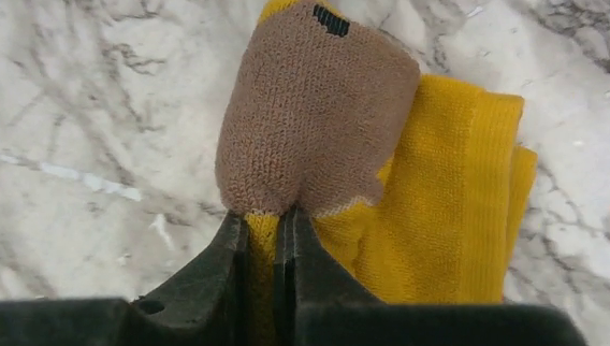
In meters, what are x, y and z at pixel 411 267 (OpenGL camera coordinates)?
(0.035, -0.031, -0.157)

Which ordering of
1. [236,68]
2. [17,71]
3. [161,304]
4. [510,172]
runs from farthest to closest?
1. [17,71]
2. [236,68]
3. [510,172]
4. [161,304]

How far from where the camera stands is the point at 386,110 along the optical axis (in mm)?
148

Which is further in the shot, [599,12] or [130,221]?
[130,221]

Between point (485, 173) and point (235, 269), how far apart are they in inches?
3.66

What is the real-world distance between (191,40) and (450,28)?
0.381 ft

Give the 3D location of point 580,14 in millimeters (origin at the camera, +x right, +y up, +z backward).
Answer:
(106, 61, -179)

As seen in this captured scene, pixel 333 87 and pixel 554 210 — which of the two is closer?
pixel 333 87

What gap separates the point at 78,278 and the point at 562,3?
25.0 cm

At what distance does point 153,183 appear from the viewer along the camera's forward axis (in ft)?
0.726

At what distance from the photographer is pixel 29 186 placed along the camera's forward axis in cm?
23.8

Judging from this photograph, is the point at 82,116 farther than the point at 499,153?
Yes

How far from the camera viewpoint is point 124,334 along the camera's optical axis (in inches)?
1.28

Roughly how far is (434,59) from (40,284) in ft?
0.725

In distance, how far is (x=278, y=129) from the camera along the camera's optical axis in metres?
0.133

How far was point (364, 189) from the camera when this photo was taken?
14.7cm

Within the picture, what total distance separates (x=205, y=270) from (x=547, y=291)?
14.7cm

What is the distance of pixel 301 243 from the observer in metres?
0.108

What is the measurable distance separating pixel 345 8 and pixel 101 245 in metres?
0.162

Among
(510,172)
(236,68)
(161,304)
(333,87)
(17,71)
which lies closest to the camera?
(161,304)

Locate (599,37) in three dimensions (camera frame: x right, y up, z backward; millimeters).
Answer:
(112, 52, -177)

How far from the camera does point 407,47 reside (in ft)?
0.635

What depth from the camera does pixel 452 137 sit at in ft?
0.511
